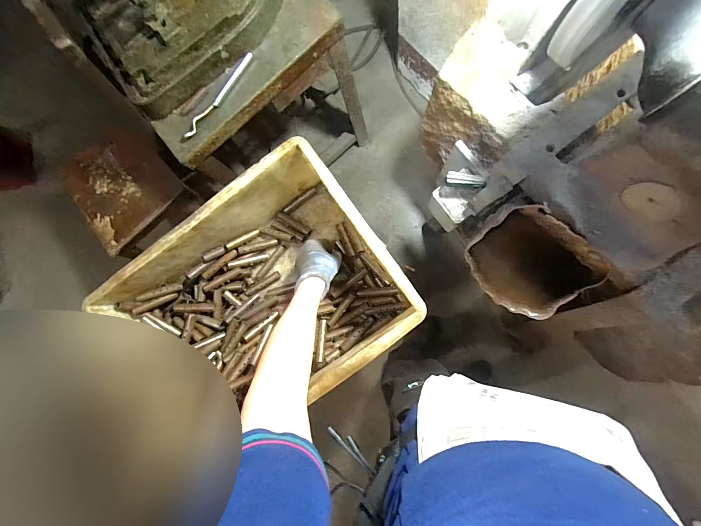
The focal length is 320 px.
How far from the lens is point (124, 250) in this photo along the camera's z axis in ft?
3.366

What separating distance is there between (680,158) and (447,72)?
461mm

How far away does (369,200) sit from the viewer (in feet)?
4.373

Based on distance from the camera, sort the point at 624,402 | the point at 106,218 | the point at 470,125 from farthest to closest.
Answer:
1. the point at 624,402
2. the point at 106,218
3. the point at 470,125

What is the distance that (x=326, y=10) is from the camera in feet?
2.368

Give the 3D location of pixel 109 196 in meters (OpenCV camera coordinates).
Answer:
(-0.780, -0.216, 1.034)

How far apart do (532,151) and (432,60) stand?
744 millimetres

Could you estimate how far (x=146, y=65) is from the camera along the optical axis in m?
0.714

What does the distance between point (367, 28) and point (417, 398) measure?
1.502 m

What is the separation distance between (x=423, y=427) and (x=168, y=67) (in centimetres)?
87.0

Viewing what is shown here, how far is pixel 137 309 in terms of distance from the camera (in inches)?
23.08

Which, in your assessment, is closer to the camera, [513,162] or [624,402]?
[513,162]

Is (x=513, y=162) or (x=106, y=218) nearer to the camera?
(x=513, y=162)

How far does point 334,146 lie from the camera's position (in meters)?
1.287

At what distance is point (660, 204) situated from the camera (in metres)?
0.420

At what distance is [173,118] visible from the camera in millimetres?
763

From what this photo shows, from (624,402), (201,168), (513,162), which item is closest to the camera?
(513,162)

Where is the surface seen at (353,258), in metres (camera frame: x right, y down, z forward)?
(0.005, -0.009, 0.607)

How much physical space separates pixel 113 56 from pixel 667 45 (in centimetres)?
104.1

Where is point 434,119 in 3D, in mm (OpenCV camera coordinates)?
(203, -349, 775)

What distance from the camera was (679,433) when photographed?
1.086m

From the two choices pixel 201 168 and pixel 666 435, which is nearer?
pixel 201 168

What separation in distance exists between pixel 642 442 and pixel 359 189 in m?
1.382
